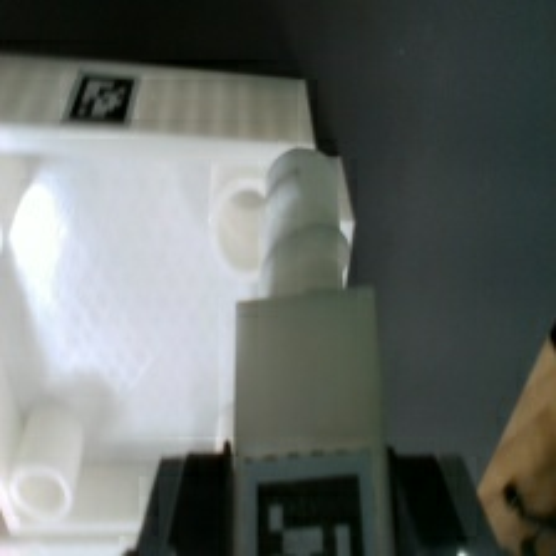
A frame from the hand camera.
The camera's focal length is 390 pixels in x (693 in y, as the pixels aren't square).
Q: Checking: how far is the point at column 376, row 366 from my camera right now?
A: Approx. 3.1 inches.
Q: The point at column 400, row 331 or the point at column 88, row 269, which one's closer?
A: The point at column 88, row 269.
Q: Estimate the camera's range to the point at column 40, row 309.
A: Approx. 8.1 inches.
Q: Say whether the point at column 532, row 276 sits closer to the lens than the point at column 393, row 147 does.
A: No.
Q: Please report the distance between the lens and the point at column 400, row 301.
A: Approx. 9.0 inches.
